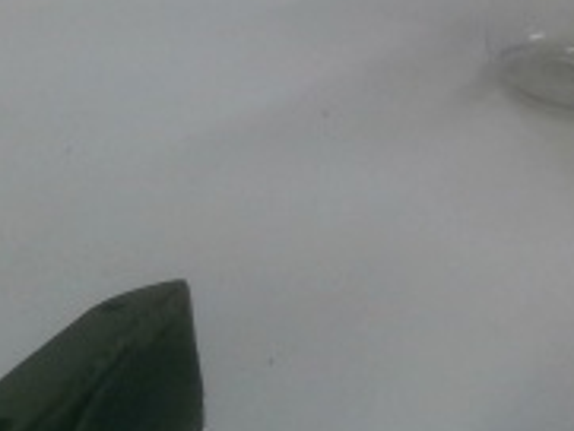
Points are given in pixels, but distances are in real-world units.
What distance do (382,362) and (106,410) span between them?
106 millimetres

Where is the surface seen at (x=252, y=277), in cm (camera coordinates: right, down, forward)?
(-0.9, 1.7, 19.5)

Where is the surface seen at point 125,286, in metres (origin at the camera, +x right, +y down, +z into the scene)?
(-0.042, 0.020, 0.196)

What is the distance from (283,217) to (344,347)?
5.3cm

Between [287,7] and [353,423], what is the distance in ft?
0.70

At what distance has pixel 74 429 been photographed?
0.07 meters

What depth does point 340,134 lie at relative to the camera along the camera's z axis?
0.24 m

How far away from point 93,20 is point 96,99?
6.2 cm

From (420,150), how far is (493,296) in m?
0.07

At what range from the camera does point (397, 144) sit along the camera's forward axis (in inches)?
9.37

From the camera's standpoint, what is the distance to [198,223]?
0.701 ft

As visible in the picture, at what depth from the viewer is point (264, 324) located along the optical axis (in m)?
0.18

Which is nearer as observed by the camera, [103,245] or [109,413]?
[109,413]

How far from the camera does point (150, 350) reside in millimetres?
83

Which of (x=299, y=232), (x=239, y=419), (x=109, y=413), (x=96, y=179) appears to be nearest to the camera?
(x=109, y=413)

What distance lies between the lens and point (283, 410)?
0.530 ft

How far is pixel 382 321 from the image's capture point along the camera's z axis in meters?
0.18

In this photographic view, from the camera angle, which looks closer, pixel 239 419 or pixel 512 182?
pixel 239 419

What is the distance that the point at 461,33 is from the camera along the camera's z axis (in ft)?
0.98

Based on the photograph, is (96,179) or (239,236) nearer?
(239,236)

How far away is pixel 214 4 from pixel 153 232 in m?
0.15

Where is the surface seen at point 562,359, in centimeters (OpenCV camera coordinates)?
(7.0, 3.7, 16.4)

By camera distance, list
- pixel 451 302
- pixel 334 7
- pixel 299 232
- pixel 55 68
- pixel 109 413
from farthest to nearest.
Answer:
pixel 334 7 → pixel 55 68 → pixel 299 232 → pixel 451 302 → pixel 109 413
